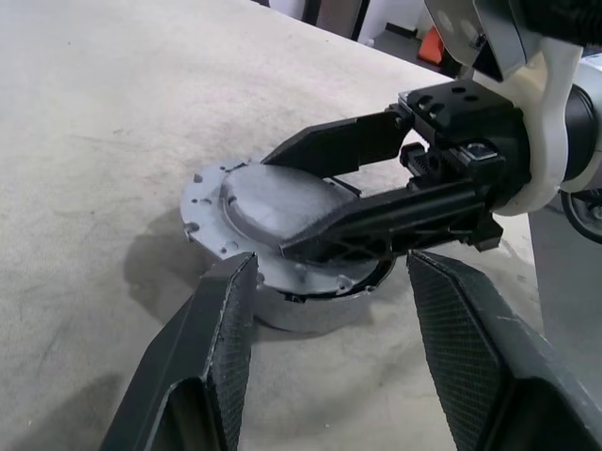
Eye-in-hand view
**Tell me the distance from the viewpoint to the spot at (451, 230).
(1) 42.1 cm
(2) 23.8 cm
(3) 13.5 cm**
3

**Tell me the distance from the viewpoint to the spot at (190, 228).
(1) 13.9 cm
(2) 9.6 cm**
1

**Tell me the distance from the viewpoint to the spot at (452, 332).
(1) 7.7 cm
(2) 3.6 cm
(3) 16.7 cm**
1

**Tell me the distance from the viewpoint to the spot at (224, 208).
(1) 14.8 cm
(2) 6.2 cm
(3) 9.6 cm
(4) 22.9 cm**
1

**Tell me the distance from the viewpoint to the spot at (142, 260).
(1) 32.3 cm
(2) 16.3 cm
(3) 63.8 cm**
2

**Tell me the distance from the viewpoint to the spot at (321, 283).
(1) 22.8 cm
(2) 7.9 cm
(3) 13.5 cm**
3

**Quick one: depth of the spot at (69, 430)?
(1) 11.1 cm
(2) 16.3 cm**
1

**I'm wondering how far the spot at (69, 430) is from the spot at (142, 260).
(1) 7.0 cm
(2) 13.5 cm
(3) 1.9 cm
(4) 3.6 cm**
1

